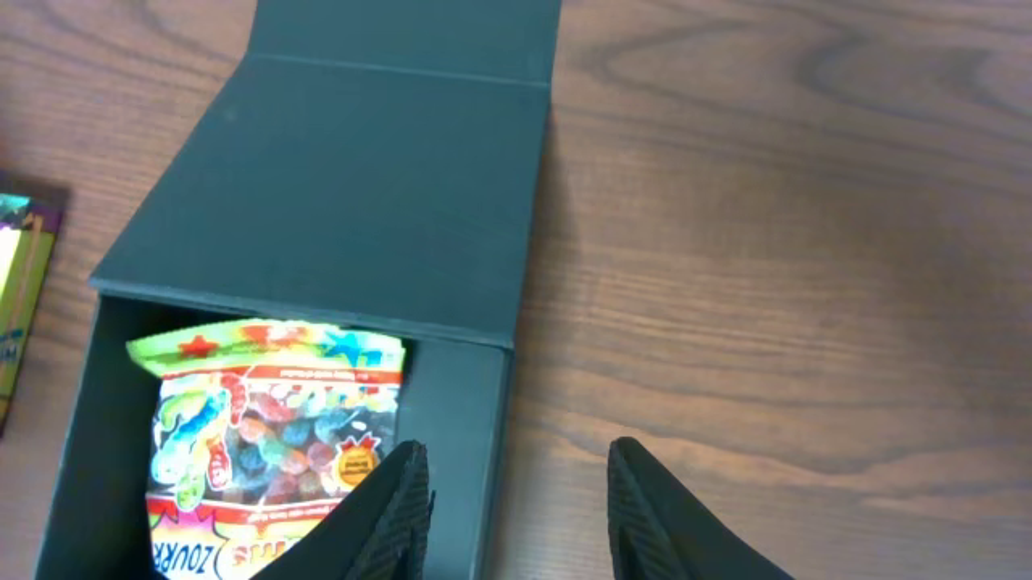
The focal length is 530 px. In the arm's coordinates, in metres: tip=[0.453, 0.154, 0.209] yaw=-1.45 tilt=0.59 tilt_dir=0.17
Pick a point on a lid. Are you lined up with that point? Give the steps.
Lid: pixel (334, 211)
Where the gripper would land: (524, 407)
Error right in the image ~ -0.096 m
Error up in the image ~ 0.100 m
Image right, in the arm's axes = (cos(yaw), sin(yaw)) = (cos(-1.45), sin(-1.45)) = (0.121, -0.993)
Image up, in the arm's axes = (-sin(yaw), cos(yaw)) = (0.993, 0.121)
Move = error right * image right + error up * image up = -0.096 * (0.121, -0.993) + 0.100 * (0.993, 0.121) = (0.088, 0.107) m
Goal = tip + move = (0.453, 0.154) + (0.088, 0.107) = (0.541, 0.261) m
Distance to move = sqrt(0.088**2 + 0.107**2) = 0.139 m
Lined up (within 0.02 m)? 0.139 >= 0.02, so no
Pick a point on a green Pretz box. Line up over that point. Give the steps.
Green Pretz box: pixel (29, 219)
Where the gripper would land: (524, 407)
Error right in the image ~ -0.294 m
Error up in the image ~ 0.108 m
Image right, in the arm's axes = (cos(yaw), sin(yaw)) = (cos(-1.45), sin(-1.45)) = (0.121, -0.993)
Image up, in the arm's axes = (-sin(yaw), cos(yaw)) = (0.993, 0.121)
Move = error right * image right + error up * image up = -0.294 * (0.121, -0.993) + 0.108 * (0.993, 0.121) = (0.072, 0.305) m
Goal = tip + move = (0.453, 0.154) + (0.072, 0.305) = (0.525, 0.459) m
Distance to move = sqrt(0.072**2 + 0.305**2) = 0.313 m
Already lined up (within 0.02 m)? 0.313 >= 0.02, so no
